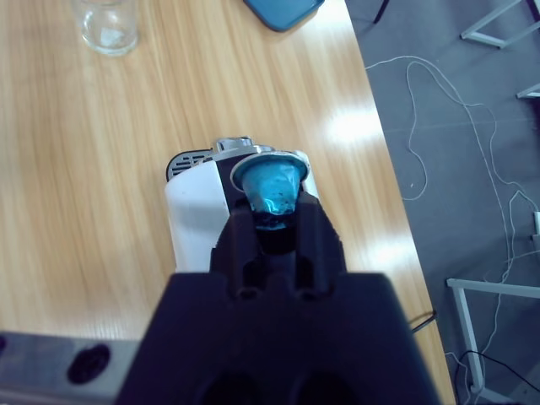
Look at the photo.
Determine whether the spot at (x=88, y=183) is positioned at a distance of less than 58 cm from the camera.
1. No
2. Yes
2
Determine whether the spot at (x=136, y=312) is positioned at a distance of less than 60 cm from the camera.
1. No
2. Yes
2
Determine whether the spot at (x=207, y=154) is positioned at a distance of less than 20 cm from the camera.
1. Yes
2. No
2
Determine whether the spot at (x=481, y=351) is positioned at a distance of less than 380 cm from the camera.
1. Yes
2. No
1
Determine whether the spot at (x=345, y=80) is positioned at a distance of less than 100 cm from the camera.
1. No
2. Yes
2
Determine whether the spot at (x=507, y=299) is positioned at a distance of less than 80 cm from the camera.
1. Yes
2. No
2
